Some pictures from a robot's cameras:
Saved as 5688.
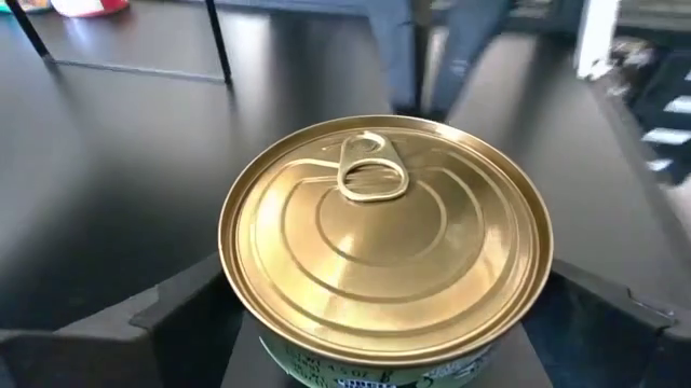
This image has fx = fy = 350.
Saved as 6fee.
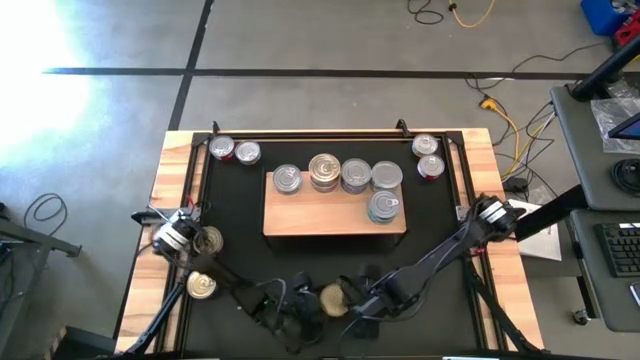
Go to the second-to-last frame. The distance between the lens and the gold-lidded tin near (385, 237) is 9 centimeters.
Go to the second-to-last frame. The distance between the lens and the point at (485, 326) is 7 centimeters.
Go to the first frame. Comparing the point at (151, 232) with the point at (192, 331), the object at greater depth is the point at (151, 232).
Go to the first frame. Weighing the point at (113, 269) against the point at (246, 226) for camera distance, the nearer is the point at (246, 226).
